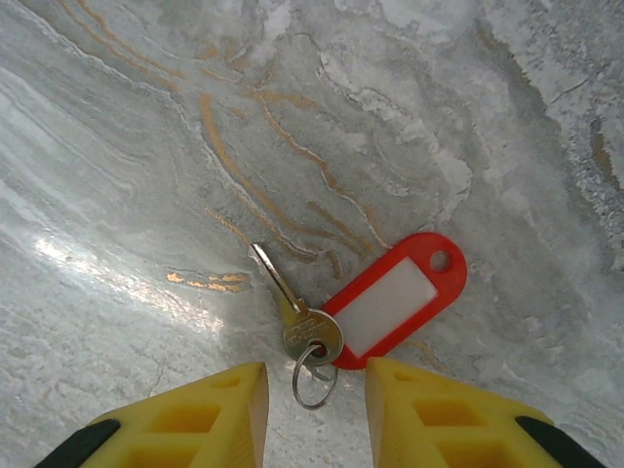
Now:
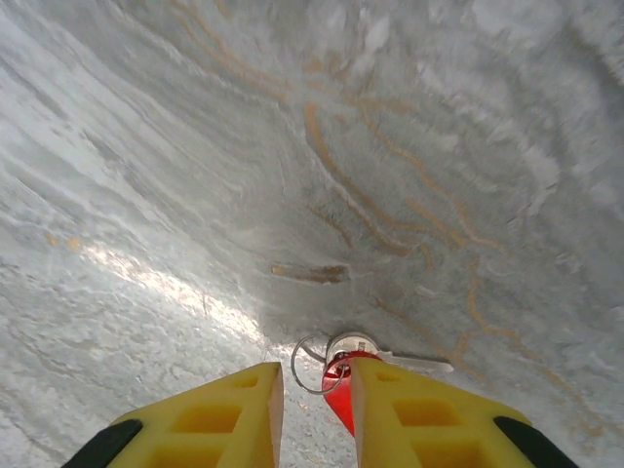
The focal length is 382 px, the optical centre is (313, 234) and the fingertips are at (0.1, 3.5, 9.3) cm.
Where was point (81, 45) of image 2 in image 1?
out of view
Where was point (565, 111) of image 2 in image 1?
[477, 112]
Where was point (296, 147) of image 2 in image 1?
[191, 142]
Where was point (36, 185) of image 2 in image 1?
out of view
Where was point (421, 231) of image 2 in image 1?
[328, 237]
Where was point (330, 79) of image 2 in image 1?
[226, 68]
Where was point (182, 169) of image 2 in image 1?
[62, 162]
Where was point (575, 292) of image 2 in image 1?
[488, 302]
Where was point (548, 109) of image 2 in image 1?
[459, 109]
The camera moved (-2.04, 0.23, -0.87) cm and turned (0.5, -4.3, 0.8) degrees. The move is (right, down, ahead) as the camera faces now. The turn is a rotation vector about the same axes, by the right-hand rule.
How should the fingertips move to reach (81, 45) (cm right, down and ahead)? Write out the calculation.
Match in image 1: out of view, so can't triangulate
Depth ≈ 11.2 cm
Right of the camera = (x - centre x) * depth / focal length = (81 - 313) * 11.2 / 382 = -6.8 cm
Down from the camera = (y - centre y) * depth / focal length = (45 - 234) * 11.2 / 382 = -5.5 cm
From the fingertips = (right, down, depth) - fingertips = (-6.8, -5.5, 11.2) - (0.1, 3.5, 9.3) = (-6.9, -9.0, 1.9) cm
Between the fingers? no
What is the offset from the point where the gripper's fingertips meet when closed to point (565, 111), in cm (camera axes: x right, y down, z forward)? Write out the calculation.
Match in image 1: (477, 112)
Lens distortion: small
Corrected for the turn = (477, 112) rotated by (-0.5, 4.3, -0.8) degrees = (510, 109)
Shift in x = 510 - 565 = -55 px
Pixels from centre = 510 - 313 = 197 px
Depth = (focal length * move right - pixels from centre * move ahead) / shift = (382 * (-2.04) - 197 * (-0.87)) / (-55) = (-779.28 - (-171.39)) / (-55) = -607.89 / (-55) = 11.1 cm
Right of the camera = (x - centre x) * depth / focal length = (565 - 313) * 11.1 / 382 = 7.3 cm
Down from the camera = (y - centre y) * depth / focal length = (111 - 234) * 11.1 / 382 = -3.6 cm
From the fingertips = (right, down, depth) - fingertips = (7.3, -3.6, 11.1) - (0.1, 3.5, 9.3) = (7.2, -7.1, 1.8) cm
Between the fingers? no
